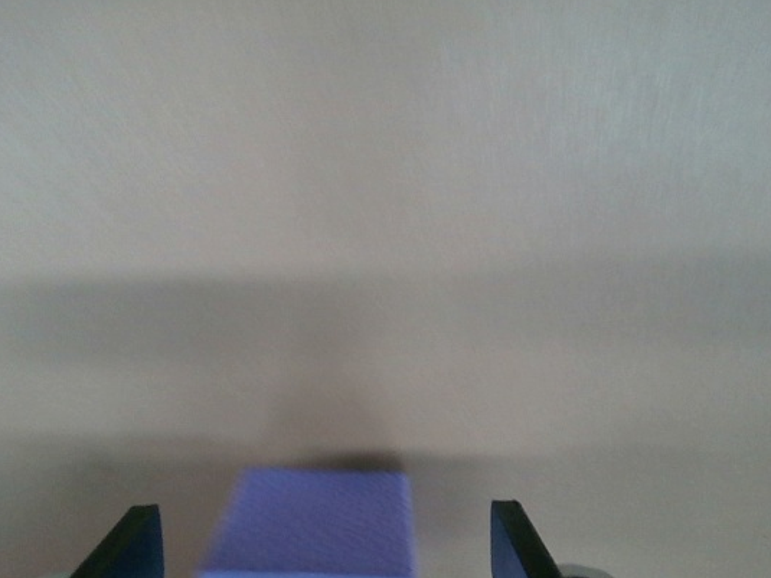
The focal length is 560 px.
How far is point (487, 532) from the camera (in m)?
0.21
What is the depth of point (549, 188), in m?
0.19
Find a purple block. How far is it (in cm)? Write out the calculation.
Position in the image: (316, 551)
Edge pixels: (203, 559), (414, 559)
Size in the image = 414 - 203 = 211 px
Physical size ~ 5.6 cm
Depth = focal length * physical size / size in the image = 560 * 5.6 / 211 = 14.9 cm
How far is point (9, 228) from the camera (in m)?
0.20
